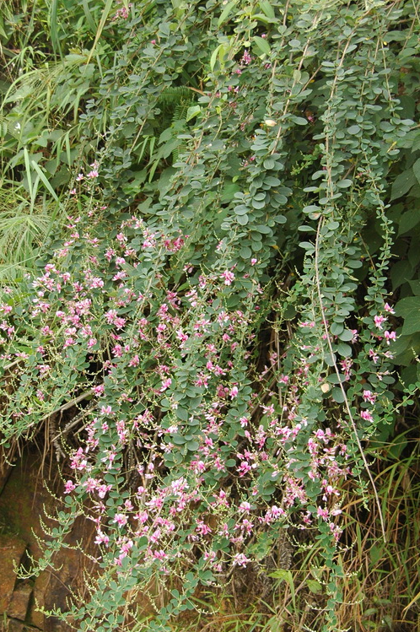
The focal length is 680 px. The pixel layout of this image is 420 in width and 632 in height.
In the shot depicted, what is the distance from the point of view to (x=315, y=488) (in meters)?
1.45

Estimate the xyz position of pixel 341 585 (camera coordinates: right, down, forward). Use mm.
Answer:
(350, 717, 1819)

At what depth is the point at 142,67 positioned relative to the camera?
6.43ft

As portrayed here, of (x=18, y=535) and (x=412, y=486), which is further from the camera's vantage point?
(x=18, y=535)

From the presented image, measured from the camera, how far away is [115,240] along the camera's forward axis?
2.02 meters

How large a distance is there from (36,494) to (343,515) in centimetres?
108

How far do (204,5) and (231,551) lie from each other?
1666 millimetres

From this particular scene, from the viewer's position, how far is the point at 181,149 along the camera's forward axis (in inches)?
68.9

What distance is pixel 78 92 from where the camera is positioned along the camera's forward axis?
229 centimetres

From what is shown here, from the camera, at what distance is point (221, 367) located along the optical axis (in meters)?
1.69

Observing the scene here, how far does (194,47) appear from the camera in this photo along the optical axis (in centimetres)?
201

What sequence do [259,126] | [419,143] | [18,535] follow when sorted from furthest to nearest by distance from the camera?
[18,535]
[259,126]
[419,143]

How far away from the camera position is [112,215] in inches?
81.5

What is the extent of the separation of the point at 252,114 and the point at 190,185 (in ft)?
0.78

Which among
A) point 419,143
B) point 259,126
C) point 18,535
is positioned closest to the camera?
point 419,143

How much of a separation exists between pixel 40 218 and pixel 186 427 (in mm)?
1095

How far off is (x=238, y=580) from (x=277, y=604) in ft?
0.46

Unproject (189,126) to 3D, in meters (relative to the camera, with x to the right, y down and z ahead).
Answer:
(-0.06, -0.58, 2.07)

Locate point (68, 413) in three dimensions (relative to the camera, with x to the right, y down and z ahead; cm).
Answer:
(-47, 33, 227)

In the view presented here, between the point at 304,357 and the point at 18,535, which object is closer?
the point at 304,357

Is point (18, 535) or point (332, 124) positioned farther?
point (18, 535)

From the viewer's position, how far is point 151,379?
5.77 ft

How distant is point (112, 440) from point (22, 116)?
1.41m
